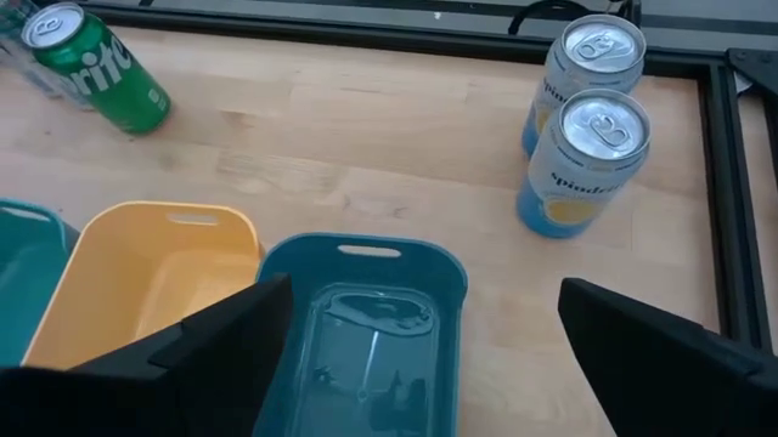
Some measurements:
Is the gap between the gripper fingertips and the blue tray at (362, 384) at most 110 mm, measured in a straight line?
no

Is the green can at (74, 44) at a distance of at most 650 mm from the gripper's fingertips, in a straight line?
yes

